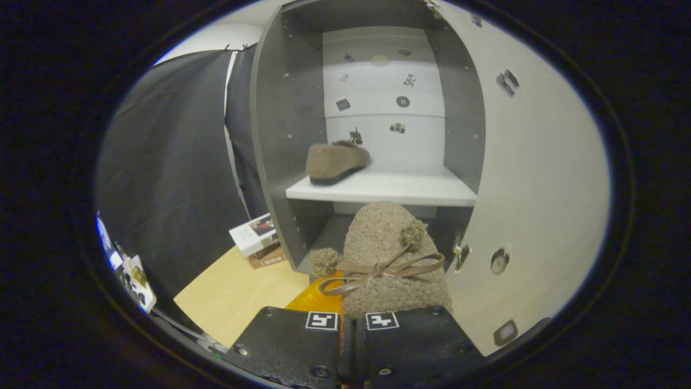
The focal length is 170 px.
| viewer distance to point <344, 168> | 34.4 cm |
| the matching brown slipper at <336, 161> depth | 31.5 cm |
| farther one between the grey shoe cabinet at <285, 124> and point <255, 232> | point <255, 232> |
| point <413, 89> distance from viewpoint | 37.6 cm |
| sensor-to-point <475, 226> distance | 22.6 cm |
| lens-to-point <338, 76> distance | 40.2 cm |
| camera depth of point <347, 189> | 30.5 cm |
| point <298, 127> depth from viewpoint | 33.9 cm |
